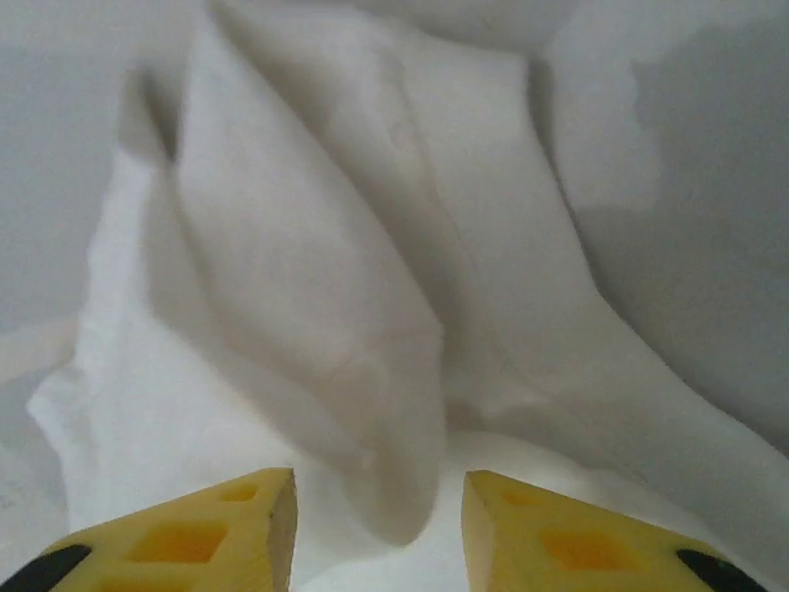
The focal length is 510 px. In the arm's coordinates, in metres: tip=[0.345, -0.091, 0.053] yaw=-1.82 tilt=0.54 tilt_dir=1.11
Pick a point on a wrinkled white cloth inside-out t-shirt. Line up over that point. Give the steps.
Wrinkled white cloth inside-out t-shirt: at (347, 282)
Where the gripper would land: (428, 437)
Offset right in the image ≈ -0.021 m
Offset up in the image ≈ 0.032 m
Image right, in the arm's axes = (cos(yaw), sin(yaw)) = (cos(-1.82), sin(-1.82)) = (-0.247, -0.969)
Image up, in the arm's axes = (-sin(yaw), cos(yaw)) = (0.969, -0.247)
Move = offset right · image right + offset up · image up = -0.021 · (-0.247, -0.969) + 0.032 · (0.969, -0.247) = (0.036, 0.012) m
Goal = tip + move = (0.345, -0.091) + (0.036, 0.012) = (0.381, -0.079) m
Distance to move = √(0.036² + 0.012²) = 0.038 m
Lined up before the move (within 0.02 m)? 0.038 ≥ 0.02, so no
